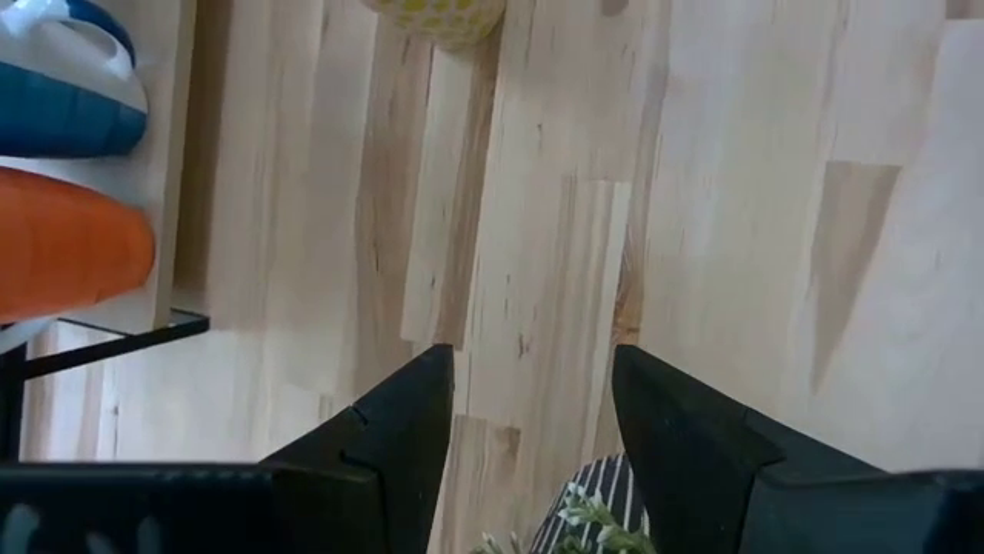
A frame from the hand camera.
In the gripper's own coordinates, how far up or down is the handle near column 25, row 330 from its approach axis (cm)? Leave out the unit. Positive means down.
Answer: 7.6
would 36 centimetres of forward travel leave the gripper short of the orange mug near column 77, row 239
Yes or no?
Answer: no
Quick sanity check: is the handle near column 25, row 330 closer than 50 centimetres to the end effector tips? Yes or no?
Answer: yes
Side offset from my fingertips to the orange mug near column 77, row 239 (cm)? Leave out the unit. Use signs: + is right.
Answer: -24.4
